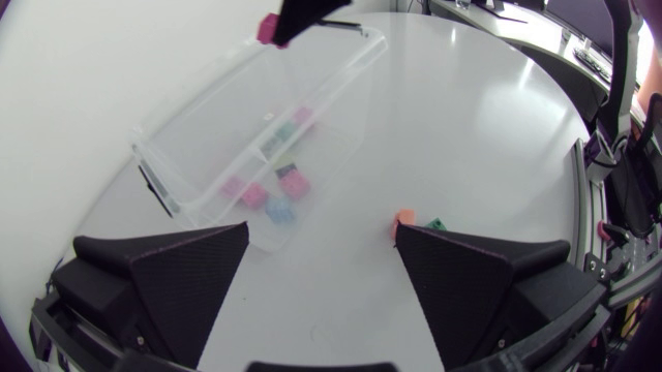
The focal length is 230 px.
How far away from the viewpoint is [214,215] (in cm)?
13.7

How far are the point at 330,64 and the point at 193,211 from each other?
27.5cm

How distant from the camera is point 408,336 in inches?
7.89

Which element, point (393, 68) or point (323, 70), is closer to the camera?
point (323, 70)

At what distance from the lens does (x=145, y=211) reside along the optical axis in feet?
1.154

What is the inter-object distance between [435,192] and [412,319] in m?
0.174

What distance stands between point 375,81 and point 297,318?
0.456 meters

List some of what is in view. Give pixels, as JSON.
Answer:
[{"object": "orange brick", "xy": [403, 218]}]

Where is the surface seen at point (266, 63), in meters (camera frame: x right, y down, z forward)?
(-0.084, -0.160, 0.325)

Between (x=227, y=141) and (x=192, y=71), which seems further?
(x=192, y=71)

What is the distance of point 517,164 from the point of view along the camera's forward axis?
0.300 meters

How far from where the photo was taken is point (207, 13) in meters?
0.455

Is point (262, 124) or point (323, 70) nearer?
point (323, 70)

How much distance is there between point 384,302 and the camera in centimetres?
23.0

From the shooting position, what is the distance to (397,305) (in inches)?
8.86

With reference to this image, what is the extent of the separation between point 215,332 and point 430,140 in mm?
428

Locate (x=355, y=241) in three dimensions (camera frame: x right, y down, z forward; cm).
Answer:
(4.2, 9.1, 28.0)

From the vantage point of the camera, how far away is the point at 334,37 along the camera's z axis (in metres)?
0.280
